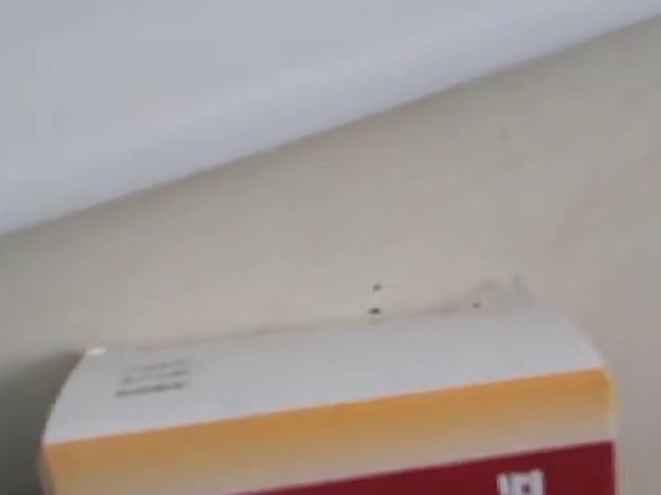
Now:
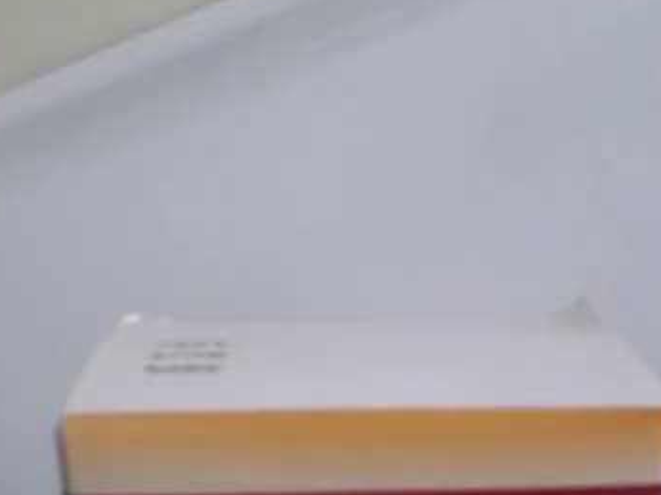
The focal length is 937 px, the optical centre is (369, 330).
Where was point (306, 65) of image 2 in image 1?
out of view
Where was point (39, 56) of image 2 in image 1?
out of view
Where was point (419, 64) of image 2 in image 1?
out of view
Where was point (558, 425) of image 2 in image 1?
moved
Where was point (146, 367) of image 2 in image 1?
moved
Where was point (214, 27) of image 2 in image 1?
out of view
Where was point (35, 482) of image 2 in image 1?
out of view
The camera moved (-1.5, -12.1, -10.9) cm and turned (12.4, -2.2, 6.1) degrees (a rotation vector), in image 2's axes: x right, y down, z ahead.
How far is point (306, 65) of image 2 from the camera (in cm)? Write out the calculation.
Same point in image 1: out of view, so can't triangulate
Estimated depth ≈ 21.9 cm
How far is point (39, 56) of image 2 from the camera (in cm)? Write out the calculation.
Same point in image 1: out of view, so can't triangulate
Estimated depth ≈ 21.4 cm
